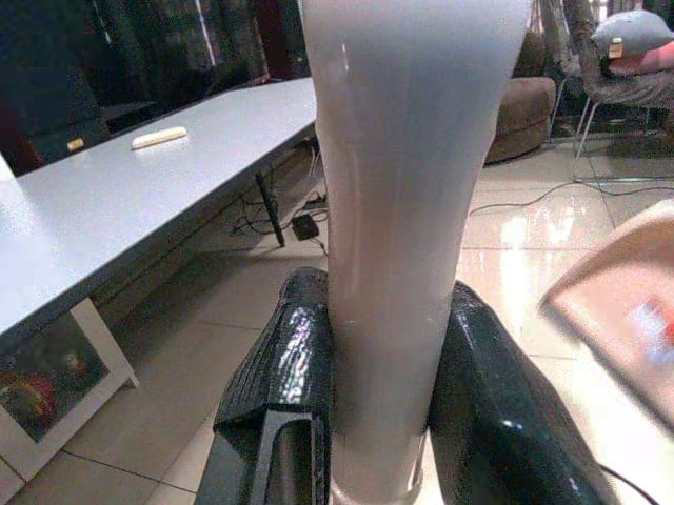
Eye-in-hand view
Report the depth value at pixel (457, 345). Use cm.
Looks like 7.3 centimetres.

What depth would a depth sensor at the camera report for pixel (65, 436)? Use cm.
About 102.1 centimetres from the camera.

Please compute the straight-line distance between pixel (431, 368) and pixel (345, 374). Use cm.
roughly 1.5 centimetres

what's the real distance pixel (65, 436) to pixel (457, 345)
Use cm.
They're about 123.8 centimetres apart.

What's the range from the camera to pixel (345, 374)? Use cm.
The depth is 7.4 centimetres.

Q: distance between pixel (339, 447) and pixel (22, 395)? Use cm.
That's roughly 113.7 centimetres.

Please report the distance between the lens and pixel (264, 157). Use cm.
Pixel (264, 157) sits about 68.3 centimetres away.

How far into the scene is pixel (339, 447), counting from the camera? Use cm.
That's 8.6 centimetres.

